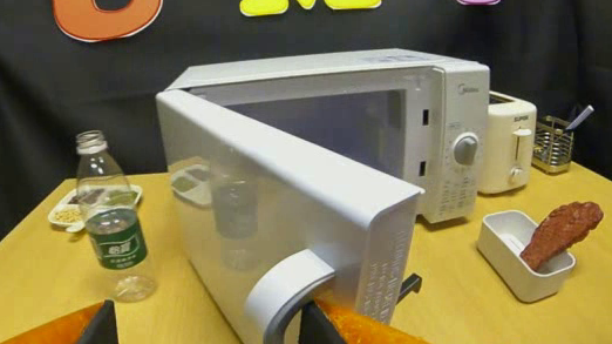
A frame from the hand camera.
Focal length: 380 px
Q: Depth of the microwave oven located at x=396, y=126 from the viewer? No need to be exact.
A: 50 cm.
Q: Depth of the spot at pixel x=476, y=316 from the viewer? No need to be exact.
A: 35 cm.
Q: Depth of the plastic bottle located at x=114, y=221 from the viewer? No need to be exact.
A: 34 cm.
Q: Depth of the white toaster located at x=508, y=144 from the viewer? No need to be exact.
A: 55 cm.
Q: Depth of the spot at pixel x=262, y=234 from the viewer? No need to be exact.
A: 20 cm.
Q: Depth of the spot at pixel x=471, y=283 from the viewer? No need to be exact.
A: 40 cm.
